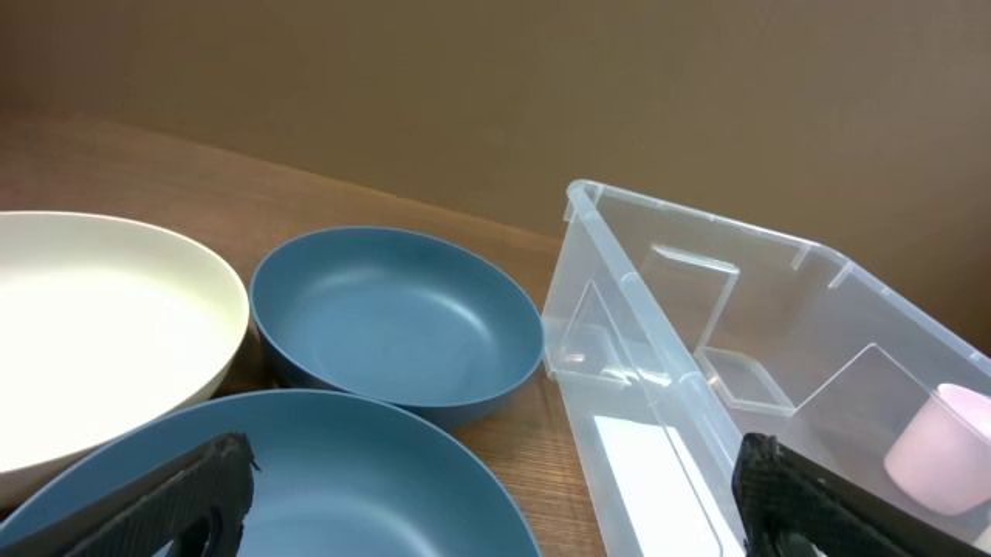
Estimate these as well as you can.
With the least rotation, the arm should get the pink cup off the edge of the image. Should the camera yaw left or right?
left
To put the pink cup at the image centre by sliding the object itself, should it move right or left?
left
